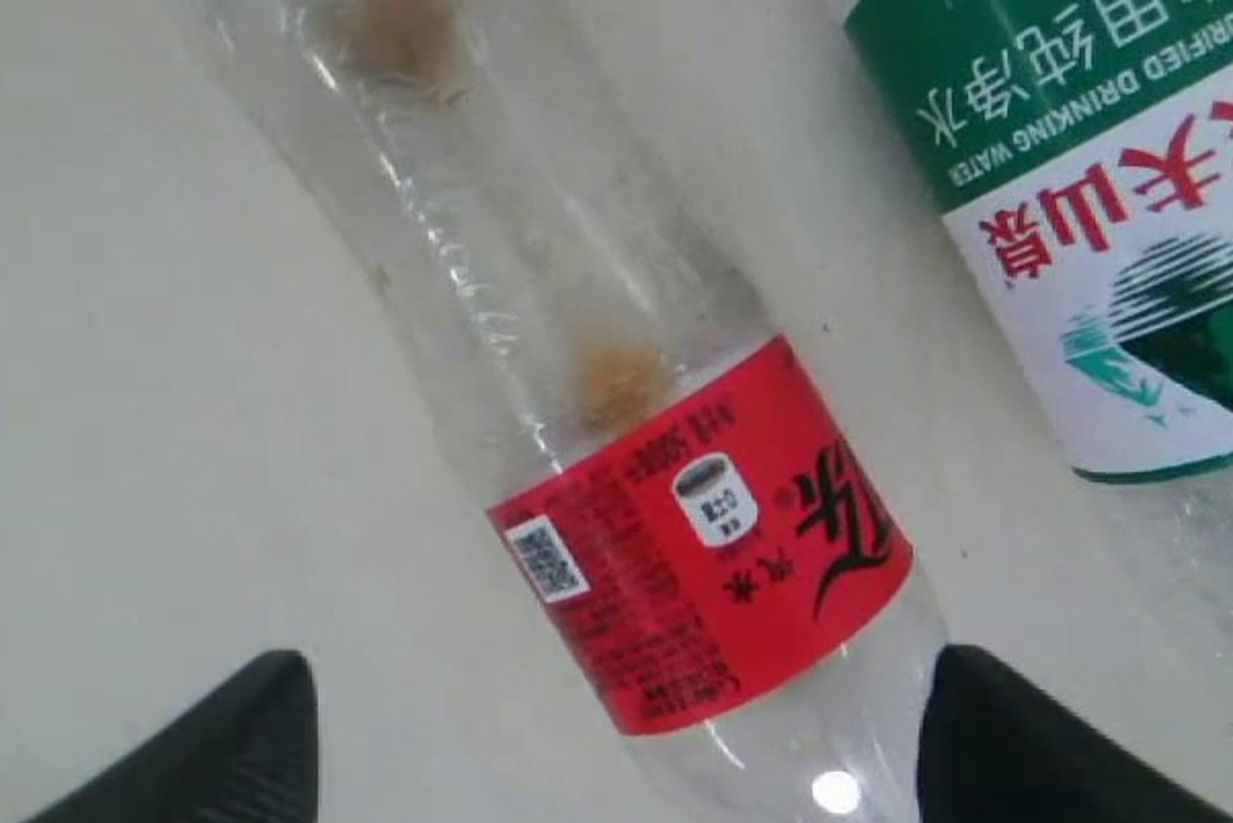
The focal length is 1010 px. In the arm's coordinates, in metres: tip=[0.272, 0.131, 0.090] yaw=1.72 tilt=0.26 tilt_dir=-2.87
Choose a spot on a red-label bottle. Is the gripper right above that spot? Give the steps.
Red-label bottle: at (694, 534)
Spot straight below the gripper: (626, 626)
Gap right in the picture ≈ 0.010 m
Gap up in the picture ≈ 0.016 m
Picture right, in the arm's axes = (cos(yaw), sin(yaw)) = (cos(1.72), sin(1.72)) = (-0.149, 0.989)
Picture up, in the arm's axes = (-sin(yaw), cos(yaw)) = (-0.989, -0.149)
Move = gap right × picture right + gap up × picture up = 0.010 × (-0.149, 0.989) + 0.016 × (-0.989, -0.149) = (-0.017, 0.008) m
Target = tip + move = (0.272, 0.131) + (-0.017, 0.008) = (0.255, 0.139) m
Length of the move = √((-0.017)² + 0.008²) = 0.019 m
Lined up (within 0.02 m)? 0.019 < 0.02, so yes
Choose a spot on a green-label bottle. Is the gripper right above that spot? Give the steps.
Green-label bottle: at (1082, 269)
Spot straight below the gripper: (626, 626)
Gap right in the picture ≈ 0.070 m
Gap up in the picture ≈ 0.057 m
Picture right, in the arm's axes = (cos(yaw), sin(yaw)) = (cos(1.72), sin(1.72)) = (-0.149, 0.989)
Picture up, in the arm's axes = (-sin(yaw), cos(yaw)) = (-0.989, -0.149)
Move = gap right × picture right + gap up × picture up = 0.070 × (-0.149, 0.989) + 0.057 × (-0.989, -0.149) = (-0.067, 0.061) m
Target = tip + move = (0.272, 0.131) + (-0.067, 0.061) = (0.205, 0.192) m
Length of the move = √((-0.067)² + 0.061²) = 0.091 m
Lined up (within 0.02 m)? 0.091 ≥ 0.02, so no
